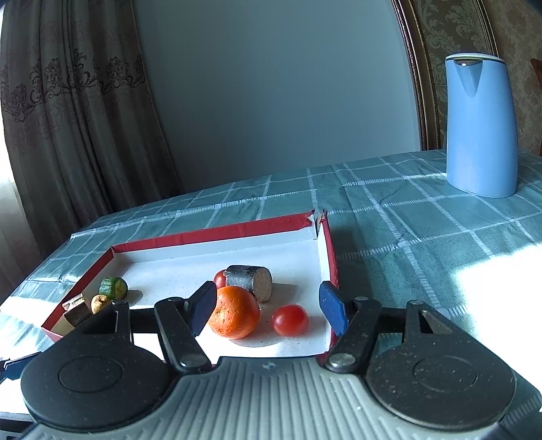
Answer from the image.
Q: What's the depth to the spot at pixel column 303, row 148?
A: 42.0 inches
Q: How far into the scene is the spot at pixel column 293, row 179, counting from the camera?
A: 21.5 inches
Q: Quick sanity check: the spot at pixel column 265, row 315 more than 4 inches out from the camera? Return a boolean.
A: true
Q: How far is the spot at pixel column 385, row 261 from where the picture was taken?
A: 9.4 inches
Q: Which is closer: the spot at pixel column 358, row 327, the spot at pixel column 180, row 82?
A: the spot at pixel column 358, row 327
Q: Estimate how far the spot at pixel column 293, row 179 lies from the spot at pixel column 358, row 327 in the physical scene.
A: 19.4 inches
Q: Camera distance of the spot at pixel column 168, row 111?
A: 46.6 inches
